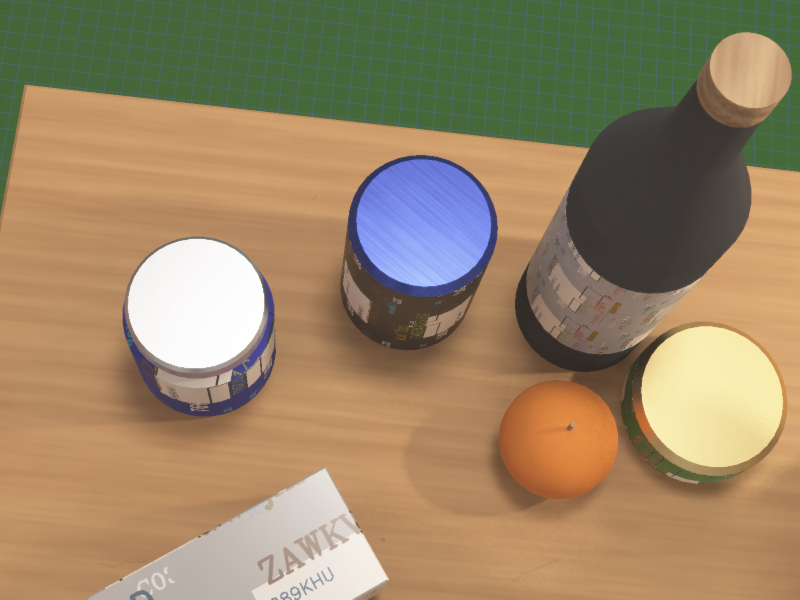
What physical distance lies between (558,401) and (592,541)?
0.292 ft

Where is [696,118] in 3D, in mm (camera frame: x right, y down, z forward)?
(112, -68, 519)

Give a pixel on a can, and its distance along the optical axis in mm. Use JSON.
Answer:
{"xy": [704, 403], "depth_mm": 737}

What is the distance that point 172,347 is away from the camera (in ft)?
2.17

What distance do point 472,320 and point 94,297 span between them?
8.29 inches

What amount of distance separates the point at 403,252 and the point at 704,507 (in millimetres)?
231

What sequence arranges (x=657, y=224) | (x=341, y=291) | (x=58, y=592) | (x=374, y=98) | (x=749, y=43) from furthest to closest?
(x=374, y=98) → (x=341, y=291) → (x=58, y=592) → (x=657, y=224) → (x=749, y=43)

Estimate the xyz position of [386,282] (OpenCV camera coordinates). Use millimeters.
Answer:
(-7, -8, 666)

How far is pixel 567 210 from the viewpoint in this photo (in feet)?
2.08

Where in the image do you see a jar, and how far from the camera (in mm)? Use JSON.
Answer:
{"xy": [200, 326], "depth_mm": 666}

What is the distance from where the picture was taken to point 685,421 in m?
0.73

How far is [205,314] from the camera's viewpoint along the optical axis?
668mm

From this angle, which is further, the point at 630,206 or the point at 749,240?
the point at 749,240

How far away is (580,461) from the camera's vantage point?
0.70 m

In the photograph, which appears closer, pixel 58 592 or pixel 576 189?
pixel 576 189

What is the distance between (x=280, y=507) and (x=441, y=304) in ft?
0.42

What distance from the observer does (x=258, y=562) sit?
658 millimetres

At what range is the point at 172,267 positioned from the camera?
674 mm

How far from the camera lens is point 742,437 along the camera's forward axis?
0.73 metres
